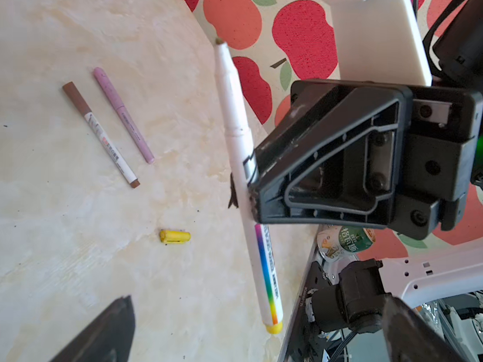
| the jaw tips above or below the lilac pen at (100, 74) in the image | below |
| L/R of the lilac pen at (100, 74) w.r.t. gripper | left |
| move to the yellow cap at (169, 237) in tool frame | left: 104 millimetres, down: 169 millimetres, forward: 211 millimetres |
